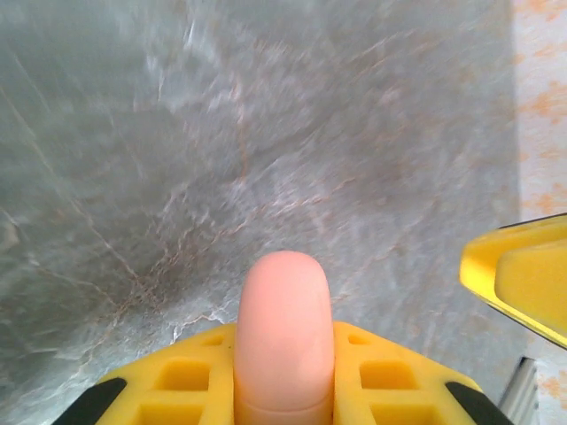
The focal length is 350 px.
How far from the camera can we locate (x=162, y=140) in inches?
4.62

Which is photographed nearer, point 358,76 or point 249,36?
point 249,36

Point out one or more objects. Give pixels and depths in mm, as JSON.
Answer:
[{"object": "pink case", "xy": [283, 328], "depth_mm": 64}]

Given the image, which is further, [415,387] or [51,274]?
[51,274]

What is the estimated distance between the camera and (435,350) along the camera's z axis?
27.5cm

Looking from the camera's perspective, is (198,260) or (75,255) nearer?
(75,255)

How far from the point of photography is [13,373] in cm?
8.9

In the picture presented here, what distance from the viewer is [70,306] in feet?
0.321

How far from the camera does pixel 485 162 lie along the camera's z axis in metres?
0.367

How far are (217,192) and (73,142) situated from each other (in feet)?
0.165

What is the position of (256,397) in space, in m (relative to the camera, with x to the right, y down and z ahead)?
(-0.004, 0.033, 0.062)

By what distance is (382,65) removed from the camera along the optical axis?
0.218 metres

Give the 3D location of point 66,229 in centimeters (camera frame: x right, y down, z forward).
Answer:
(-6.0, 0.5, 9.7)

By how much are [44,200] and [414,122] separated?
23.1 centimetres

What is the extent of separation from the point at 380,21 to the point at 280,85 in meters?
0.108

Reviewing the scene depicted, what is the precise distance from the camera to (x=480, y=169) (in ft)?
1.165

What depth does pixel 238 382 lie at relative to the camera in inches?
2.52

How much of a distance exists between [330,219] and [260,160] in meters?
0.055
